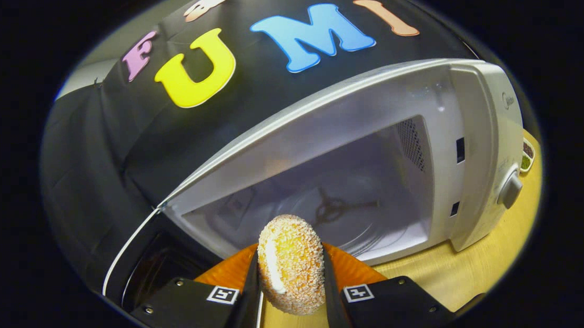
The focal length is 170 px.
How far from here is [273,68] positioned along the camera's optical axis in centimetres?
44.0

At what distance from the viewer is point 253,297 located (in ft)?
0.195

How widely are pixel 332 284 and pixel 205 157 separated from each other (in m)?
0.558

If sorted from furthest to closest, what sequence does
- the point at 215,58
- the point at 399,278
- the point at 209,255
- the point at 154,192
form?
the point at 154,192 → the point at 215,58 → the point at 209,255 → the point at 399,278

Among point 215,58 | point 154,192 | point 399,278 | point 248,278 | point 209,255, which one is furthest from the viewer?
point 154,192

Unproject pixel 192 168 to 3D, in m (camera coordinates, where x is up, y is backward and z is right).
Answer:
(-0.014, -0.524, -0.352)

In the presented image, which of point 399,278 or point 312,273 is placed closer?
point 399,278

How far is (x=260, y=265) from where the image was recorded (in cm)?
9.8

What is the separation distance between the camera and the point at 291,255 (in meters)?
0.098

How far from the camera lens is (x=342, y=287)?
6.6 cm

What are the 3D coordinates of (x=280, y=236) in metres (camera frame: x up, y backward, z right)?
(-0.058, -0.110, -0.008)

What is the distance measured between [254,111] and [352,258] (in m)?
0.498

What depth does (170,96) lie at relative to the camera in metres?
0.451

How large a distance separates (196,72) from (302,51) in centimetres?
36.5

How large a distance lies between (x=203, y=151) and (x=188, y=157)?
0.065 m

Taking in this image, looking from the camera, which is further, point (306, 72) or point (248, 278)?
point (306, 72)

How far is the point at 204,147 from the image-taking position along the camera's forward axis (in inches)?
20.18

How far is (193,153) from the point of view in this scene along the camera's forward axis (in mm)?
509

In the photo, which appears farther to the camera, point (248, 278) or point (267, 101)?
point (267, 101)

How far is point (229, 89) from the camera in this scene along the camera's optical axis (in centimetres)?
46.7

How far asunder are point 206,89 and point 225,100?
3.49 inches

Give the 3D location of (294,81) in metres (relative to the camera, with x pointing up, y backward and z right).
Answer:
(0.285, -0.454, 0.008)

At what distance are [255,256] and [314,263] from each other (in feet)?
0.146
